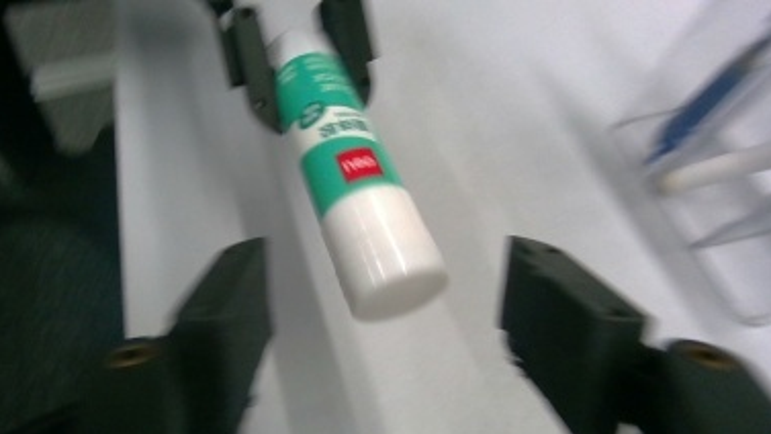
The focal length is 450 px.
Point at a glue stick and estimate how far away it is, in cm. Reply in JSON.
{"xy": [385, 254], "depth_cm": 10.7}
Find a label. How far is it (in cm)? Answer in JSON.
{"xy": [346, 164], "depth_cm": 11.9}
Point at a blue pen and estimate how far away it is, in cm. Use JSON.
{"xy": [731, 76], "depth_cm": 18.4}
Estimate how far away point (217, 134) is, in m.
0.26
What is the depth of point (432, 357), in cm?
20.1
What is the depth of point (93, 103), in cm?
118.1
